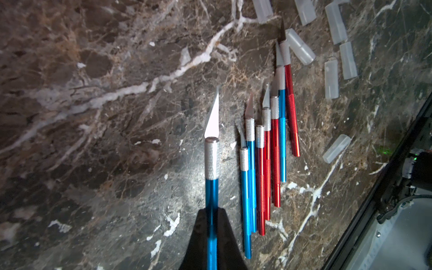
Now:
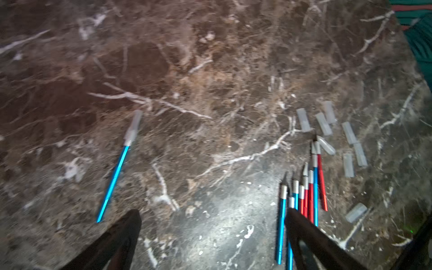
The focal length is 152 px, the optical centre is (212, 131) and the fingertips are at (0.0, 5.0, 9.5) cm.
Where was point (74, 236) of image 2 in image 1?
out of view
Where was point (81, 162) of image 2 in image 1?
out of view
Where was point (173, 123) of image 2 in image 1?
out of view
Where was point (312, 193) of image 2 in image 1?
[277, 134]
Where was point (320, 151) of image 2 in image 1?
[289, 60]
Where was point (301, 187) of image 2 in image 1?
[259, 128]
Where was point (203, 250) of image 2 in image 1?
out of view
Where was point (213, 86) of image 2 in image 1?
out of view
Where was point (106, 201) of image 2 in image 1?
out of view
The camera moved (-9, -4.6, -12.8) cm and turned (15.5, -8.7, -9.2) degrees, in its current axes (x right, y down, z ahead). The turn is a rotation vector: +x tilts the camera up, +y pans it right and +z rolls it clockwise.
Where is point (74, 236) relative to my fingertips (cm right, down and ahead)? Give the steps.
Same point in image 1: out of view, so can't triangulate
Depth ≈ 19.0 cm
Right of the camera ≈ -17.3 cm
Down from the camera ≈ 12.4 cm
Offset = (right, down, depth) − fingertips = (-17.3, 12.4, 19.0) − (0.0, 5.0, 9.5) = (-17.3, 7.4, 9.5) cm
Would closing now pinch that exact spot? no
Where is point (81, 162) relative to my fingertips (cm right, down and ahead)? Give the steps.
Same point in image 1: out of view, so can't triangulate
Depth ≈ 19.7 cm
Right of the camera = (x − centre x) × depth / focal length = (81 − 212) × 19.7 / 152 = -17.0 cm
Down from the camera = (y − centre y) × depth / focal length = (162 − 131) × 19.7 / 152 = 4.0 cm
Offset = (right, down, depth) − fingertips = (-17.0, 4.0, 19.7) − (0.0, 5.0, 9.5) = (-17.0, -1.0, 10.2) cm
Would closing now pinch that exact spot? no
